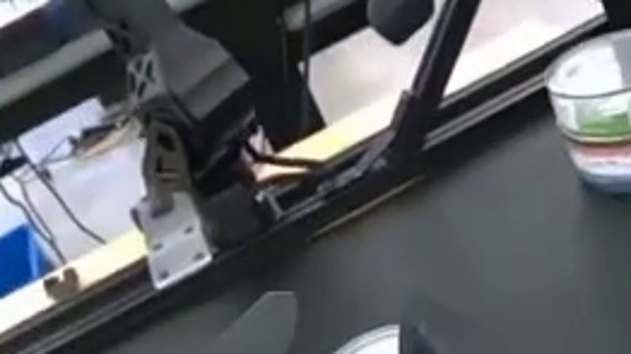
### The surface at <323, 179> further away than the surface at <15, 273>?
no

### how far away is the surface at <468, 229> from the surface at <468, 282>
2.3 inches

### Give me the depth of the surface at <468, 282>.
19.3 inches

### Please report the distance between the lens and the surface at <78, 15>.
36.4 inches

